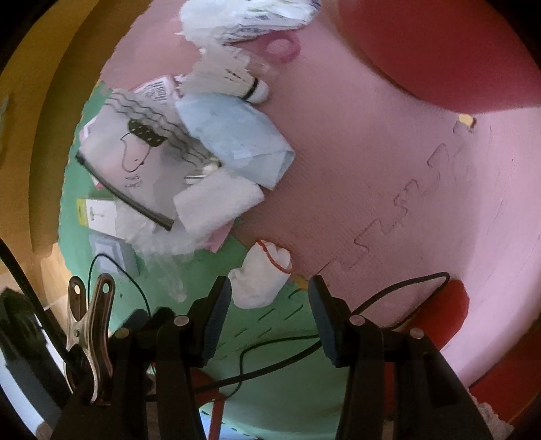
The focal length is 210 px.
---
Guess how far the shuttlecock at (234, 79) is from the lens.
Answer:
14.6 cm
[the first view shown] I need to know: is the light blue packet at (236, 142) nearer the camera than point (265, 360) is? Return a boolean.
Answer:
true
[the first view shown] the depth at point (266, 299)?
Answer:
19.7 cm
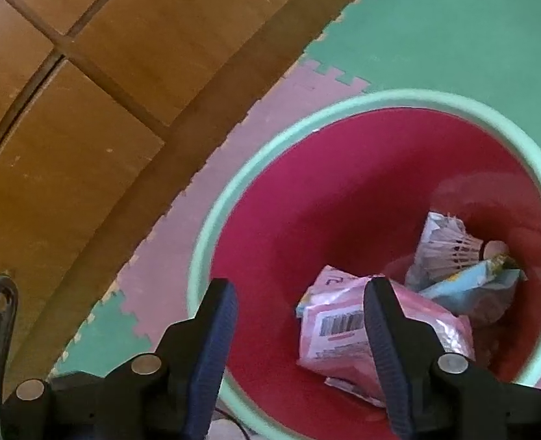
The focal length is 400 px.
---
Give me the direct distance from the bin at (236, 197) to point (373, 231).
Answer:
18.1 cm
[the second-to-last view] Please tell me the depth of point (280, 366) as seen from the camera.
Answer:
26.3 cm
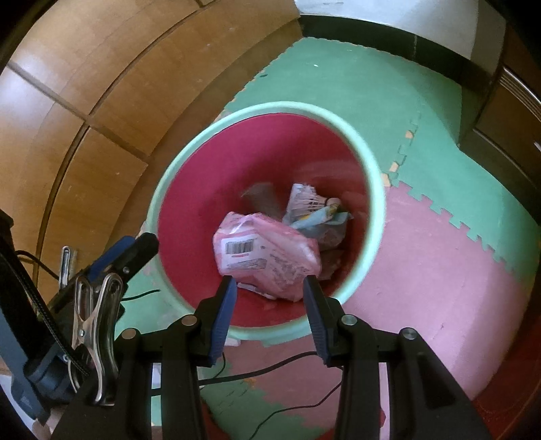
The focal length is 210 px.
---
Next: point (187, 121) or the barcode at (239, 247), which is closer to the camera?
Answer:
the barcode at (239, 247)
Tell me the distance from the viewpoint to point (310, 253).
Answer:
21.7 cm
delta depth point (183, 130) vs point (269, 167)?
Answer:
23.0 cm
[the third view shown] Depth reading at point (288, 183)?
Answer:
34.7 cm
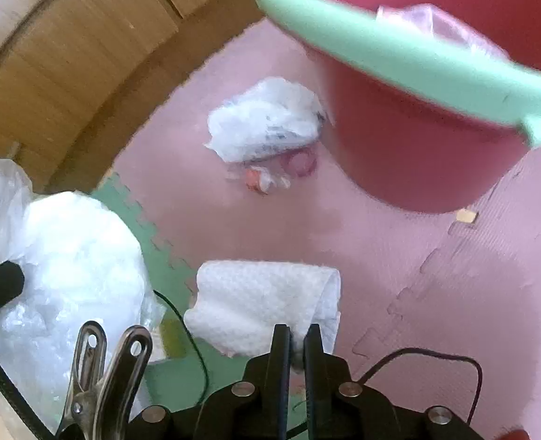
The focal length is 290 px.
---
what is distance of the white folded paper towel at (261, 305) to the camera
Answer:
13.0 cm
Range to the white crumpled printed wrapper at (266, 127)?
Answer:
34.5 cm
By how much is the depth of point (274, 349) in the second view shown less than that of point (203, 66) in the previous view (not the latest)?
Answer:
10.8 cm
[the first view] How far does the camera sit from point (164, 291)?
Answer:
27.8 cm
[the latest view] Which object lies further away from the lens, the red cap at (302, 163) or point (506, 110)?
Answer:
the red cap at (302, 163)
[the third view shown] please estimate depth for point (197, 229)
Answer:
28.6 cm
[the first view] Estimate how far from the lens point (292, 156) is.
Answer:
17.7 cm
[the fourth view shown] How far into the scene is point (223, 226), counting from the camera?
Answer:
37.8 cm
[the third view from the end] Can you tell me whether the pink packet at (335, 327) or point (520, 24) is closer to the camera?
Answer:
the pink packet at (335, 327)
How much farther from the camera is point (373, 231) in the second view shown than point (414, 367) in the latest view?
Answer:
16.5 cm
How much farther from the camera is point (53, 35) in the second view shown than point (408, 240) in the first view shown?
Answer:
22.1 cm
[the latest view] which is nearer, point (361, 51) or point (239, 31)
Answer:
point (361, 51)
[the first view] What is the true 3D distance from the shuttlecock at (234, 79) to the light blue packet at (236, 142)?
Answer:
6.0 cm
